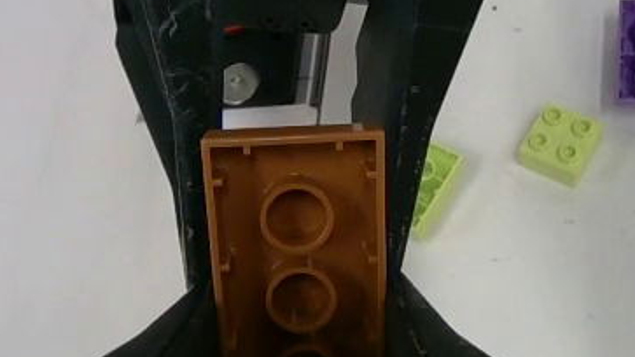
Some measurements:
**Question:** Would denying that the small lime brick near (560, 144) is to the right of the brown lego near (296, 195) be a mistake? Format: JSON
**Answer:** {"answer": "yes"}

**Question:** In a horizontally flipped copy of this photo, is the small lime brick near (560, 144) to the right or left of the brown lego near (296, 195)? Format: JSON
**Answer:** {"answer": "left"}

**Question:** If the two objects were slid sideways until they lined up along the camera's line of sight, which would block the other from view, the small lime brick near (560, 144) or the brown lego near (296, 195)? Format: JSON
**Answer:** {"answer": "the brown lego"}

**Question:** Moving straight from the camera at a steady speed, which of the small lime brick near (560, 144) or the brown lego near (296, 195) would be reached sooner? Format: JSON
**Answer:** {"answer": "the brown lego"}

